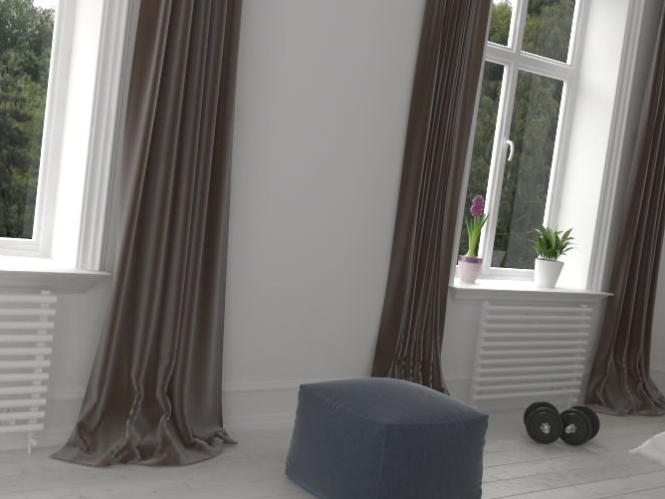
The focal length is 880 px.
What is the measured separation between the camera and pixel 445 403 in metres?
3.17

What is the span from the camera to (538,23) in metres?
5.19

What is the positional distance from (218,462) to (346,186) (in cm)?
138

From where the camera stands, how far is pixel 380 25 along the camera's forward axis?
4042mm

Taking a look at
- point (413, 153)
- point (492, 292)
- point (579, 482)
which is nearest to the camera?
point (579, 482)

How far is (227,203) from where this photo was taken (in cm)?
362

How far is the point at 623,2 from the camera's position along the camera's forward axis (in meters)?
5.19

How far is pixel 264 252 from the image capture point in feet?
12.6

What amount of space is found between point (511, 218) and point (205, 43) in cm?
255

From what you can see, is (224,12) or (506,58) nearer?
(224,12)

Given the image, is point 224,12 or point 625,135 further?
point 625,135

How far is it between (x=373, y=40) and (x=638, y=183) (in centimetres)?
209

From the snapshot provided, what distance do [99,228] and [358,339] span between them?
1430 millimetres

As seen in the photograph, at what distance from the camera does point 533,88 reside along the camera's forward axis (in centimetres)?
524

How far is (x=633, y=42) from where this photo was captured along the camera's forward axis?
519 centimetres

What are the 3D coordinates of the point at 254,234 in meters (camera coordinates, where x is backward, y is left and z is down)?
(-3.79, 0.34, -0.06)

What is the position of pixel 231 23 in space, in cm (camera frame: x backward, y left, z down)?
(-344, 40, -88)

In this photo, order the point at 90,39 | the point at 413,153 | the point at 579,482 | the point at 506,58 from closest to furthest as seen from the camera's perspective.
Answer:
the point at 90,39 → the point at 579,482 → the point at 413,153 → the point at 506,58

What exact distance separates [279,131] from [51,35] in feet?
3.29

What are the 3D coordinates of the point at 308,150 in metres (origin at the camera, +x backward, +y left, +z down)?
(-3.89, 0.11, -0.44)

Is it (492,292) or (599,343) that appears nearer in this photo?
(492,292)

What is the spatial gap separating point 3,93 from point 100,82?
0.43 metres

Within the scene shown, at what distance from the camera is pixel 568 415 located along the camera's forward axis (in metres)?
4.34
